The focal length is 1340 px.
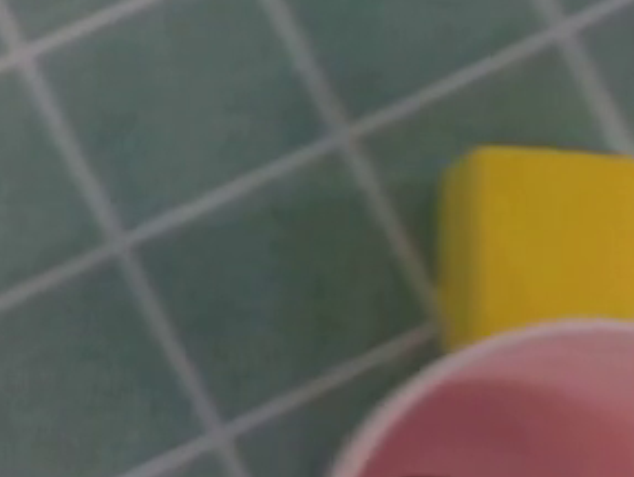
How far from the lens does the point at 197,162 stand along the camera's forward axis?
0.892ft

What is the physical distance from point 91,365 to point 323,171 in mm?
61

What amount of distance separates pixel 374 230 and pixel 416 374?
0.099 feet

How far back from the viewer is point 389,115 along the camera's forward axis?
278mm

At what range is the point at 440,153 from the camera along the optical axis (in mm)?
277

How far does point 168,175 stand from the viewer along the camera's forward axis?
0.889ft

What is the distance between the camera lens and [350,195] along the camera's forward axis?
10.78 inches

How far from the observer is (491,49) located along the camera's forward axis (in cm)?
28.2

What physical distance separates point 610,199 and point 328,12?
0.249ft

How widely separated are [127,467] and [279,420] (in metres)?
0.031

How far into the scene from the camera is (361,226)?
0.273m

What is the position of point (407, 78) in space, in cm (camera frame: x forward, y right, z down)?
(27.9, 1.9, -3.3)

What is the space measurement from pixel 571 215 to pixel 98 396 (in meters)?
0.097

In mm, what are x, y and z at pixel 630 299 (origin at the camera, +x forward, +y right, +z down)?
(237, 55, 11)

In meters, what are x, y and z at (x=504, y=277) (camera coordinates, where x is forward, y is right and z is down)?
(0.235, 0.033, 0.007)

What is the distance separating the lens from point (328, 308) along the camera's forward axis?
0.884 ft

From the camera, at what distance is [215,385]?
26.5cm
